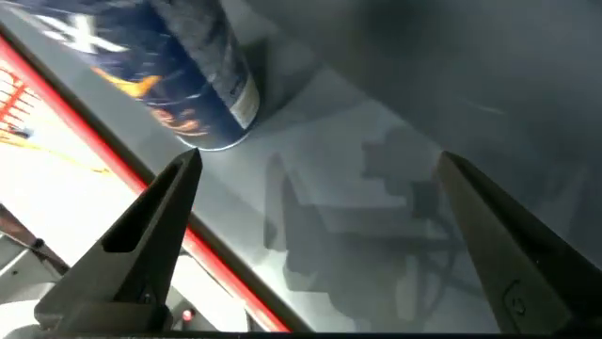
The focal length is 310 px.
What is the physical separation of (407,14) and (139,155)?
0.757 ft

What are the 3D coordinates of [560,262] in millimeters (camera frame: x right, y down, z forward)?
(62, 22, 73)

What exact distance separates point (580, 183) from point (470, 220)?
163 mm

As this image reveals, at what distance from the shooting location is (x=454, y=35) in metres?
0.23

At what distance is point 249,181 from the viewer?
21.6cm

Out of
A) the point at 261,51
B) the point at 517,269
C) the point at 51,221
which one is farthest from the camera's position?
the point at 51,221

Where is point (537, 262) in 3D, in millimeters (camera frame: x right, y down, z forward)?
(57, 22, 72)

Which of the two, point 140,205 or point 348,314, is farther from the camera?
point 348,314

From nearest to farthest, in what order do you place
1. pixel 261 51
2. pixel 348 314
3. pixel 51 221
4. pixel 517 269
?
pixel 517 269, pixel 348 314, pixel 261 51, pixel 51 221

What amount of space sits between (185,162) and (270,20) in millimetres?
180

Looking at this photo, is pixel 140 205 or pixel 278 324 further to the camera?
pixel 278 324

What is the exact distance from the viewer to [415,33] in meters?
0.23

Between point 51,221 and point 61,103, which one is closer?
point 61,103

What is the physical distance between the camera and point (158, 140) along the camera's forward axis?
0.749ft

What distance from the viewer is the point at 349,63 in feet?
0.76

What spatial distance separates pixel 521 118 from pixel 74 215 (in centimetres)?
45.3

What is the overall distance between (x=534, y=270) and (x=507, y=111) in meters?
0.18

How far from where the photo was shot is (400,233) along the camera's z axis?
0.655 feet

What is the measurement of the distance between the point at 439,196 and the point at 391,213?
0.03m

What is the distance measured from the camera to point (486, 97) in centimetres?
21.7

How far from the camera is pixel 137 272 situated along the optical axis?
73 millimetres

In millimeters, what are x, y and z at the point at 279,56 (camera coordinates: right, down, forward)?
(-15, -86, 237)

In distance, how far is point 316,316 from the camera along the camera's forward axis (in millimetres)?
192
